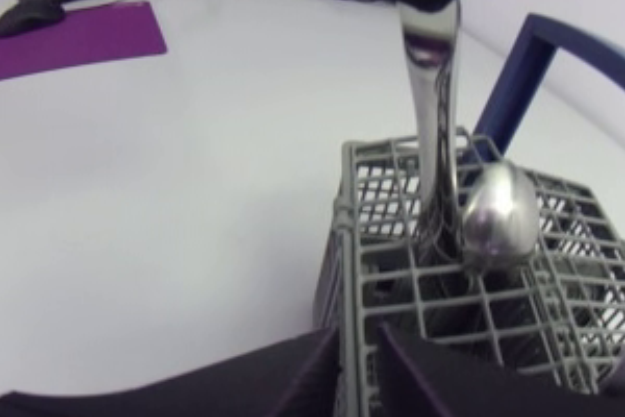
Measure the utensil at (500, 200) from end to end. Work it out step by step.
Actual size ≈ 4.1 cm
Edges: (500, 161), (500, 267)
Size in the image = 267 − 161 = 106 px
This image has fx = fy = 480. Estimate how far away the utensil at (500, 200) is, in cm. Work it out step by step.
Distance from the camera = focal length × actual size / size in the image = 480 × 4.1 / 106 = 18.6 cm
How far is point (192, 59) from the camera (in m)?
0.550
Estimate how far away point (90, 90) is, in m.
0.452
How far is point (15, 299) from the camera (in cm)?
24.8
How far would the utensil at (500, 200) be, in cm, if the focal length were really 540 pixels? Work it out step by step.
Distance from the camera = focal length × actual size / size in the image = 540 × 4.1 / 106 = 20.9 cm
